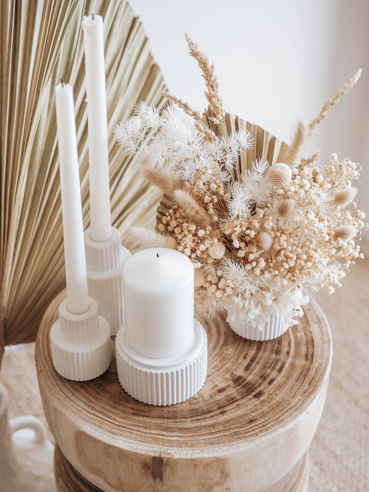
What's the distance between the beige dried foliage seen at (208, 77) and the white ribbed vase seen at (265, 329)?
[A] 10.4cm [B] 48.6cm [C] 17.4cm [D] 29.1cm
D
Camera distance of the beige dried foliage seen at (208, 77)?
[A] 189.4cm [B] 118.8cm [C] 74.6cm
C
